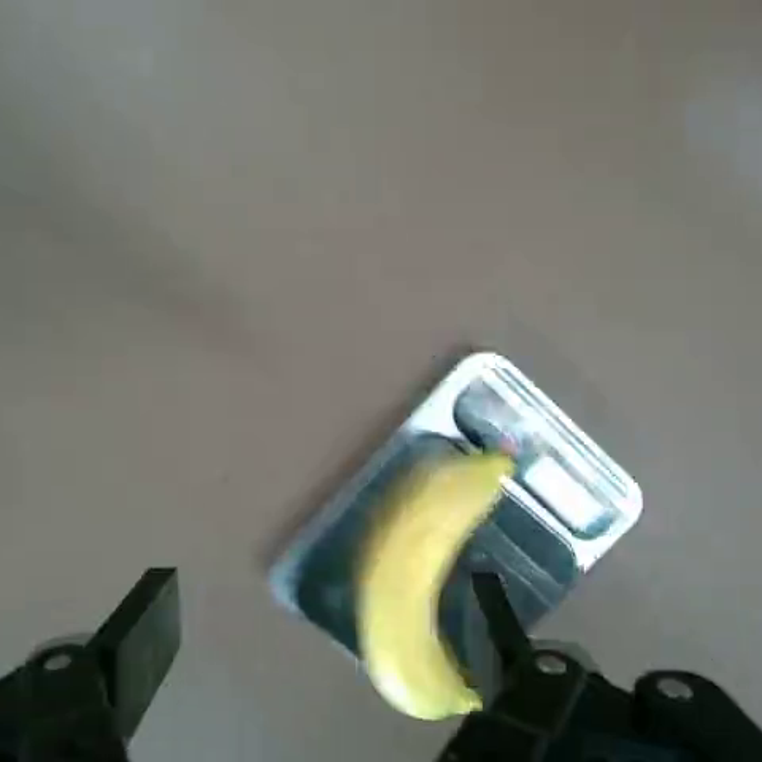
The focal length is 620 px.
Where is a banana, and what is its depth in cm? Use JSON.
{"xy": [448, 492], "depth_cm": 35.9}
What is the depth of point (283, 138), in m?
0.371
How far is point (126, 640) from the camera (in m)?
0.112
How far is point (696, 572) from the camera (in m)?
0.428
